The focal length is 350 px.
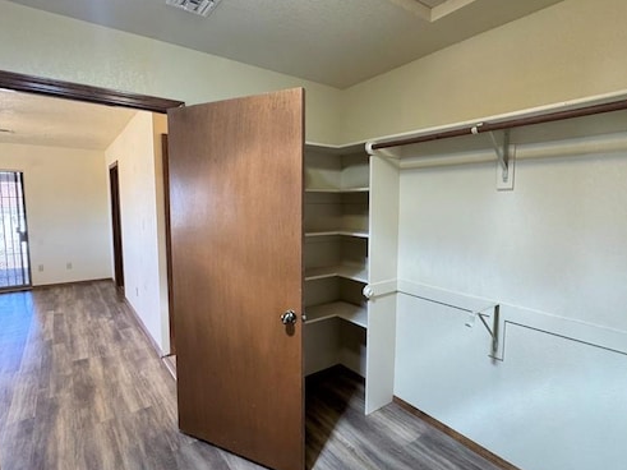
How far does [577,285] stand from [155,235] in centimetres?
327

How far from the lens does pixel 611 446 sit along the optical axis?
1510 mm

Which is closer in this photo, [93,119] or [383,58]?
[383,58]

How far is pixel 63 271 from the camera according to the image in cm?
620

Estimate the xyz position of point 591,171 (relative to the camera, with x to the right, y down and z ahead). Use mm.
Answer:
(1249, -283, 1524)

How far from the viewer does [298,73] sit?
254 cm

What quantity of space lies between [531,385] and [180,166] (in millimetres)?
2270

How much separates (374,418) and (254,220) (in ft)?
5.27

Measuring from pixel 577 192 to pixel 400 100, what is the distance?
128cm

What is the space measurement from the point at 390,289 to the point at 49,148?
6414 millimetres

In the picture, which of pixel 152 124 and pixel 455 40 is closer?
pixel 455 40

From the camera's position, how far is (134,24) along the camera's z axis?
1.84m

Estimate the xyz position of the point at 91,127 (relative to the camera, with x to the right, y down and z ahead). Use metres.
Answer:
(-2.80, -1.37, 4.42)

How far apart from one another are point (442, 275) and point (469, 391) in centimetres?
70

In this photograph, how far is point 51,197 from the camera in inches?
238

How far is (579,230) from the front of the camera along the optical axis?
1.57 meters

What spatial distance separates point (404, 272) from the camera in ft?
7.83

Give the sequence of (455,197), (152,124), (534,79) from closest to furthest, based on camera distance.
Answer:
(534,79), (455,197), (152,124)

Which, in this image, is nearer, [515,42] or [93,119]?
[515,42]

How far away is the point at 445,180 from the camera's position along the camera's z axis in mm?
2106

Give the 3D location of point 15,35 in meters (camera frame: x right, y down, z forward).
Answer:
(-1.40, -0.94, 1.65)

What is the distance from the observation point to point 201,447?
6.93 ft

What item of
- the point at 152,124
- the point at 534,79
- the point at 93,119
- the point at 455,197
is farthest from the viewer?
the point at 93,119
